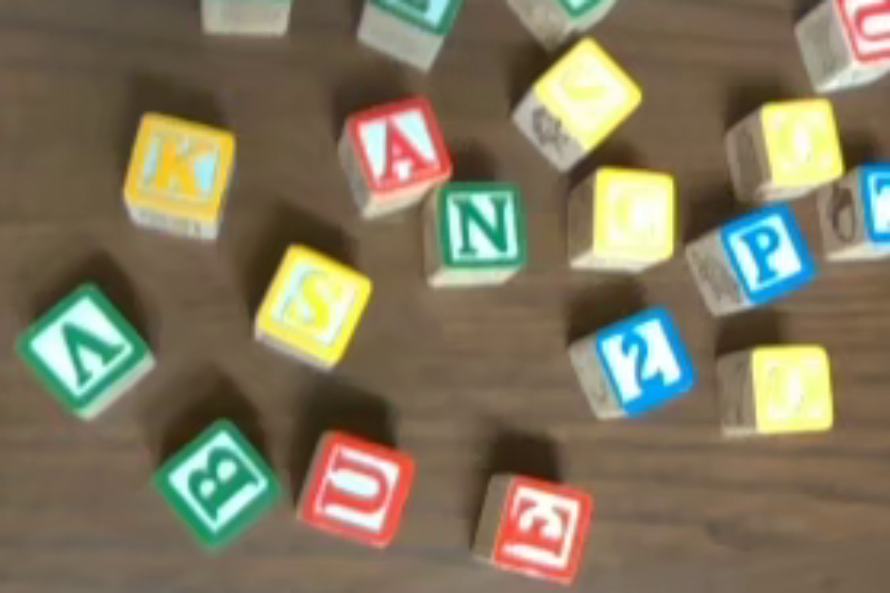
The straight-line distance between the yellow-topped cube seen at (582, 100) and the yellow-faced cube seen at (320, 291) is 4.5 inches.
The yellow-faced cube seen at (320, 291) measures 1.2 inches across.
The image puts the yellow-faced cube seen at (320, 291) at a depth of 13.3 inches.
